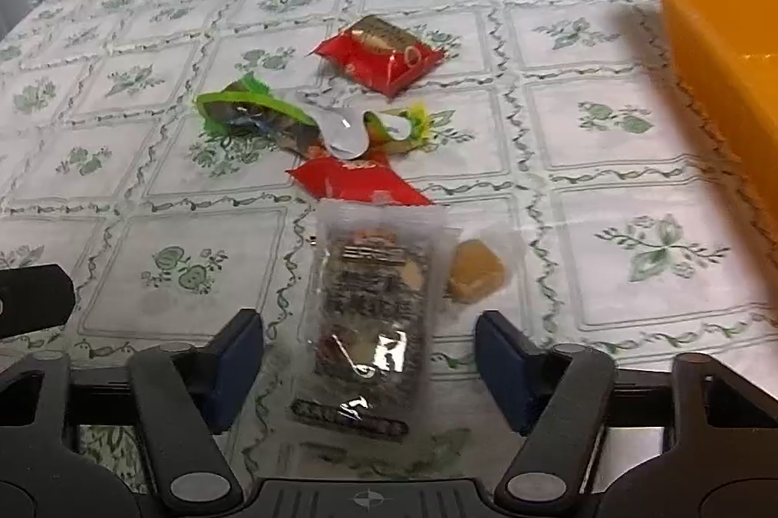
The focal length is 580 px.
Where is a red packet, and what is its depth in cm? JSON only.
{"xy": [384, 57], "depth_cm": 31.0}
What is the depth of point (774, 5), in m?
0.277
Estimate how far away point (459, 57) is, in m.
0.338
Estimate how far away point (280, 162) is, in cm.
28.8
